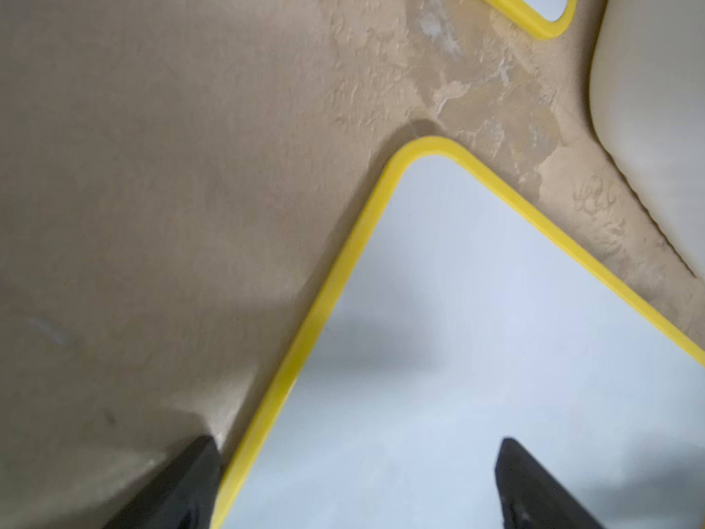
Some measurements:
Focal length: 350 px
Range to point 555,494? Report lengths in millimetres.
72 millimetres
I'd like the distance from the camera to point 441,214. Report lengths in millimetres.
111 millimetres
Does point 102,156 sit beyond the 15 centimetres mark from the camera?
Nope
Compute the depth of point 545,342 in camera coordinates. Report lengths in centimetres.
14.3 centimetres
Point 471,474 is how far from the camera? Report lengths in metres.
0.130 metres
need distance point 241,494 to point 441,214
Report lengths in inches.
3.6 inches
